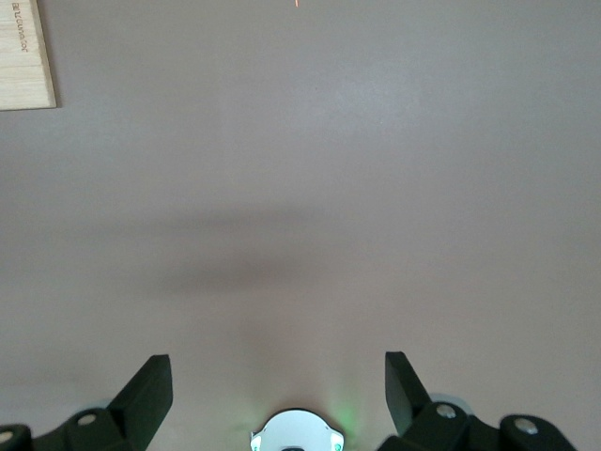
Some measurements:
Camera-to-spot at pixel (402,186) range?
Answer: 0.626m
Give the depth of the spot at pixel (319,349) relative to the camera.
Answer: 0.701m
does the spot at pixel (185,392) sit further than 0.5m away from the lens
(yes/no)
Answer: yes
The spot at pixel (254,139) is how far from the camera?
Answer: 0.617m
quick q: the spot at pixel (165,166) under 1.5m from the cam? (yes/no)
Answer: yes
